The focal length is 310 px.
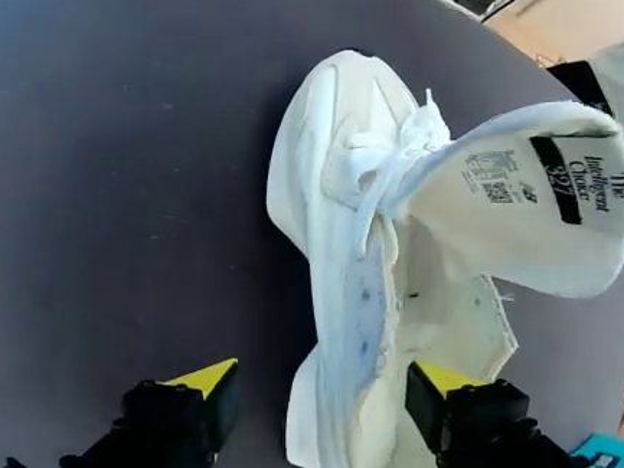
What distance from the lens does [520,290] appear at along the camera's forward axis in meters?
0.25

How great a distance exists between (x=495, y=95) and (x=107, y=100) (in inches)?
15.20

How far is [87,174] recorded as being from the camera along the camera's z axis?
16.5 centimetres

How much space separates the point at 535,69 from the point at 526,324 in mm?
397

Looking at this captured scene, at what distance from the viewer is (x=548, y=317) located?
10.09 inches

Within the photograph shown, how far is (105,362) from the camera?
0.499 ft

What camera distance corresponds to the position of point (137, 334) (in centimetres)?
16.2

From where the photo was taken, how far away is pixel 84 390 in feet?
0.47

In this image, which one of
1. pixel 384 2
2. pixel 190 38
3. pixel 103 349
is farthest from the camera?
pixel 384 2

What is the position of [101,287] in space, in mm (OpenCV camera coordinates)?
(-135, 32, 160)

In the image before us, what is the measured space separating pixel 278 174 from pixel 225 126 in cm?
6.0

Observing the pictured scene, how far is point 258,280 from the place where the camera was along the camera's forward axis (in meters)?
0.19

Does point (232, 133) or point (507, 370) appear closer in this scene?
point (232, 133)

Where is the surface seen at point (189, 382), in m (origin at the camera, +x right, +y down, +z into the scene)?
(-0.037, 0.044, 0.078)

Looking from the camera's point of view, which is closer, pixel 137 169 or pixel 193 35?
pixel 137 169

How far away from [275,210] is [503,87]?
1.086 feet

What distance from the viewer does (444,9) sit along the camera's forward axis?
0.959 feet

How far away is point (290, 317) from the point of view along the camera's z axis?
7.41 inches

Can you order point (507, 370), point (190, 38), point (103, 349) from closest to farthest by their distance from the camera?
1. point (103, 349)
2. point (190, 38)
3. point (507, 370)

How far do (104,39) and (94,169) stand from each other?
0.13m

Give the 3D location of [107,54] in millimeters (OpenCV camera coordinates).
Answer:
(-171, -151, 177)

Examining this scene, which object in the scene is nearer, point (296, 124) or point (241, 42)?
point (296, 124)
